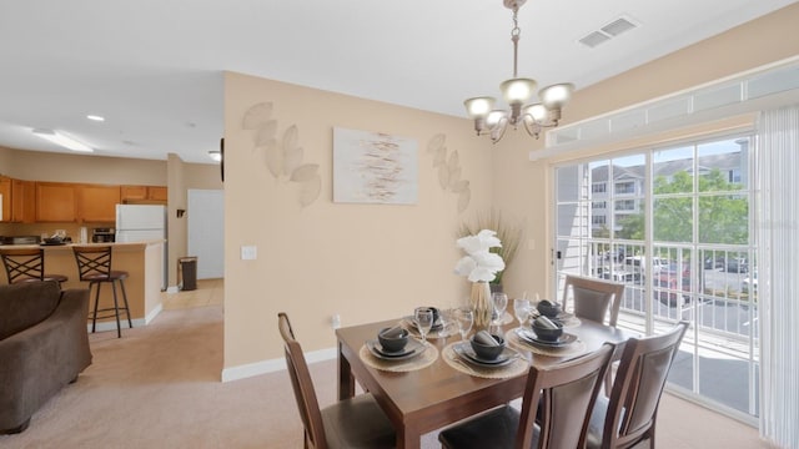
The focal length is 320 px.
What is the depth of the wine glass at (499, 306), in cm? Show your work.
Opposite edges: (498, 292), (501, 324)
True span ≈ 19.5 cm
Span in the image = √((501 - 498)² + (324 - 292)²) = 32 px
Distance from the camera = focal length × true span / span in the image = 320 × 19.5 / 32 = 195.0 cm
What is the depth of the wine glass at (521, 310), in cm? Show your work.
Opposite edges: (520, 298), (522, 326)
True span ≈ 16.6 cm
Span in the image = √((522 - 520)² + (326 - 298)²) = 28 px
Distance from the camera = focal length × true span / span in the image = 320 × 16.6 / 28 = 189.7 cm
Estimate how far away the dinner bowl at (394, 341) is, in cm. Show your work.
Opposite edges: (377, 339), (408, 339)
True span ≈ 14.6 cm
Span in the image = 408 - 377 = 31 px
Distance from the camera = focal length × true span / span in the image = 320 × 14.6 / 31 = 150.7 cm
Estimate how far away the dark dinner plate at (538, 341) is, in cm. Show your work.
Opposite edges: (515, 334), (577, 339)
True span ≈ 32.6 cm
Span in the image = √((577 - 515)² + (339 - 334)²) = 62 px
Distance from the camera = focal length × true span / span in the image = 320 × 32.6 / 62 = 168.3 cm
